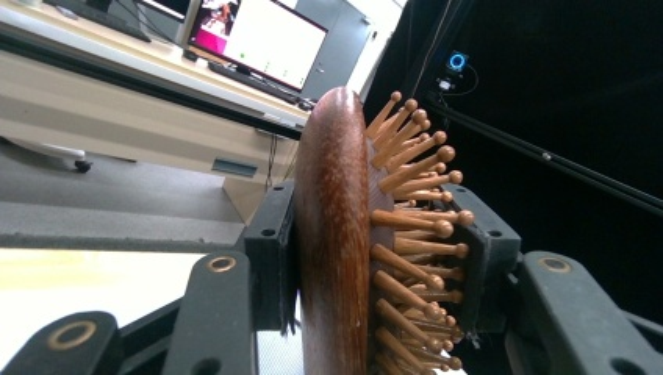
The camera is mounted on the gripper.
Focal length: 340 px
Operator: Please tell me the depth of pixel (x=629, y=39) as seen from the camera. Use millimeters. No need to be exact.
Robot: 1008
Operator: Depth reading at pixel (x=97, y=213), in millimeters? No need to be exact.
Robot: 1472
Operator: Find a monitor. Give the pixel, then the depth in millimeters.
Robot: (x=266, y=39), 1681 millimeters
